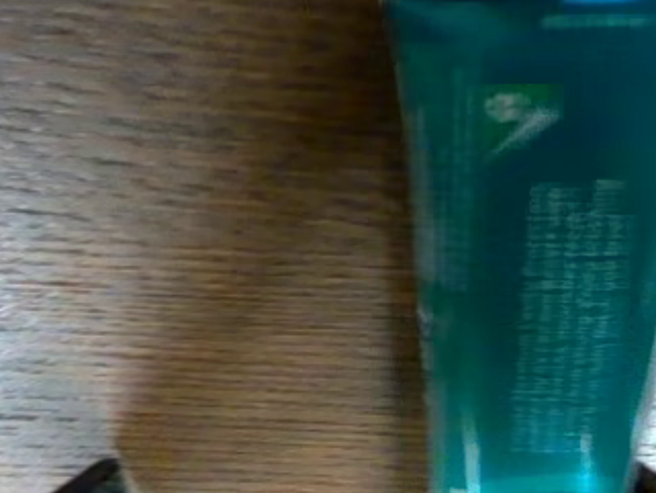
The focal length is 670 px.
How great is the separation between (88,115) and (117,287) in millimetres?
22

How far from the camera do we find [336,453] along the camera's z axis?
3.80 inches

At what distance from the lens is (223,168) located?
0.074 meters

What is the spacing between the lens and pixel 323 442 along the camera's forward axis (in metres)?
0.096

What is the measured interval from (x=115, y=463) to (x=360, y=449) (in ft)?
0.111

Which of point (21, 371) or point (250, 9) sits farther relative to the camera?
point (21, 371)

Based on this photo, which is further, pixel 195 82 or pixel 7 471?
pixel 7 471

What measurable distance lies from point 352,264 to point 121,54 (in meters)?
0.034

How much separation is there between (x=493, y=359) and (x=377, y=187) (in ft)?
0.076

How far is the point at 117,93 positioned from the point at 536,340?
0.049 metres

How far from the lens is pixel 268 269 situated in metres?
0.081

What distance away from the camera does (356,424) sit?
3.67 inches

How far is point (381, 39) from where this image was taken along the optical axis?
0.214ft

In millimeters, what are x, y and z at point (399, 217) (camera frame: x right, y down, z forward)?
(8, -3, 76)

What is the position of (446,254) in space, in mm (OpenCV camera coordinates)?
(11, 1, 61)

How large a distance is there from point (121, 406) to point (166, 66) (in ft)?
0.163

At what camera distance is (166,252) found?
0.080 m

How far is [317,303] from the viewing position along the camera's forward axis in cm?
8.3

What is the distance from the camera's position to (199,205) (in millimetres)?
77

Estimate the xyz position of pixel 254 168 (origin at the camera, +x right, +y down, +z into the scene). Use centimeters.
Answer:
(-0.8, -0.8, 7.4)
